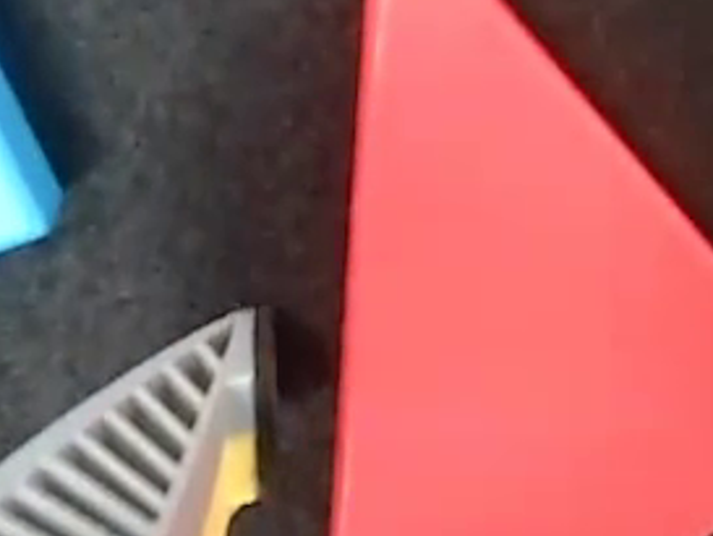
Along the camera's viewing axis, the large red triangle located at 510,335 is 108 millimeters out.
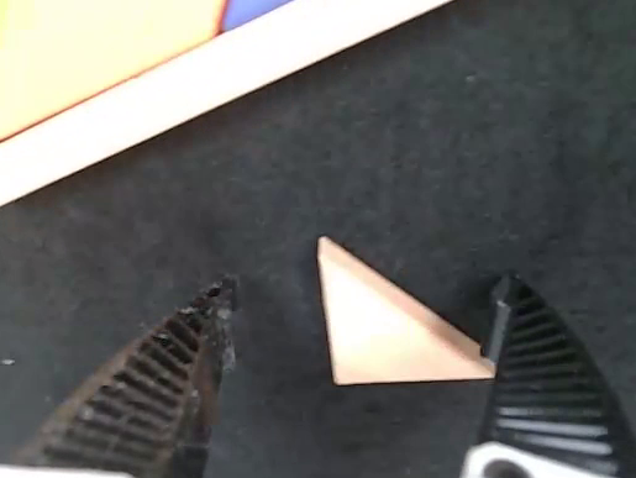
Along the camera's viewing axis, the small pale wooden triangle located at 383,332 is 138 millimeters out.
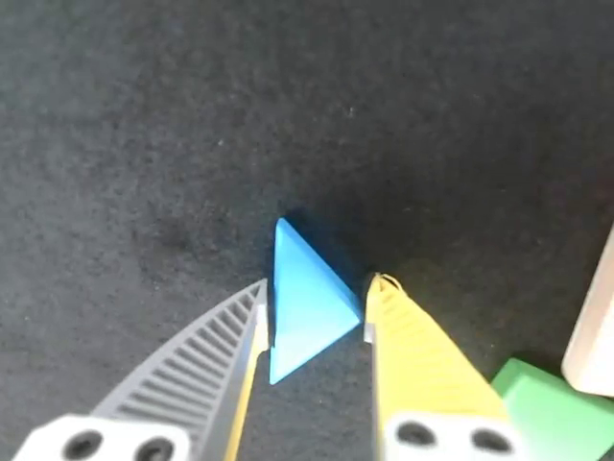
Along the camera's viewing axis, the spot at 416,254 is 105 millimeters out.
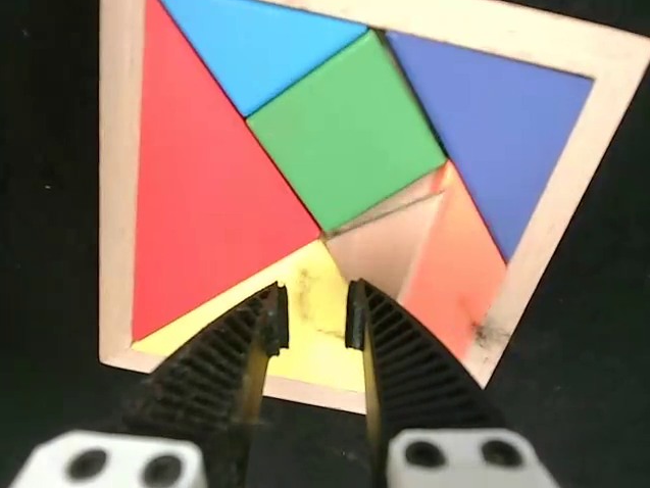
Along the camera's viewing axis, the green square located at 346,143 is 123 millimeters out.
